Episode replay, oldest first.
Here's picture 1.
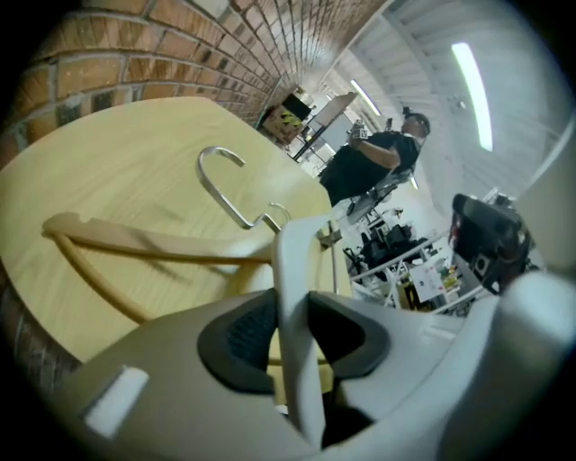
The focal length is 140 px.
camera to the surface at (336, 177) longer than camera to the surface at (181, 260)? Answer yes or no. yes
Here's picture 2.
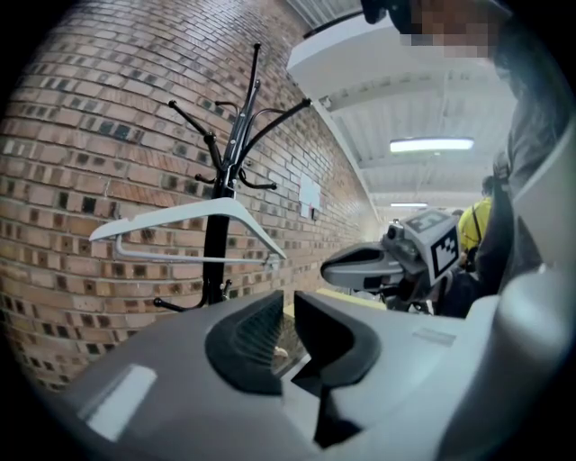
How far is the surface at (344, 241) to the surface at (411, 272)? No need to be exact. about 172 centimetres
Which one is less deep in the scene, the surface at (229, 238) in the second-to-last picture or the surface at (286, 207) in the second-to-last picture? the surface at (229, 238) in the second-to-last picture
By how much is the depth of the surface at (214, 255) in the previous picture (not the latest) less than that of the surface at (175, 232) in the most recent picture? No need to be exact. 26 centimetres
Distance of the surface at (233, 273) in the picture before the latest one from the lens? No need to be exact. about 13 centimetres
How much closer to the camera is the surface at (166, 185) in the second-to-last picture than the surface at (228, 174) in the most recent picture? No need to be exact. 15 centimetres
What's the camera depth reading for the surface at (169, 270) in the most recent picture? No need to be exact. about 36 centimetres
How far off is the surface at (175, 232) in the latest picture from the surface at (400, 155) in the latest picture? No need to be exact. about 330 centimetres
